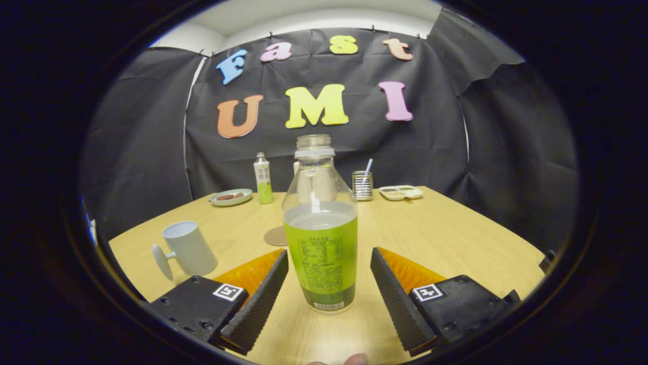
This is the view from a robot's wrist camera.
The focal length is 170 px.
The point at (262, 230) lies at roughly 39 cm from the camera.
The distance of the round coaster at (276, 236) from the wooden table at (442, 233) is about 38 cm.
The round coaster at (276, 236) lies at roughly 36 cm from the camera.
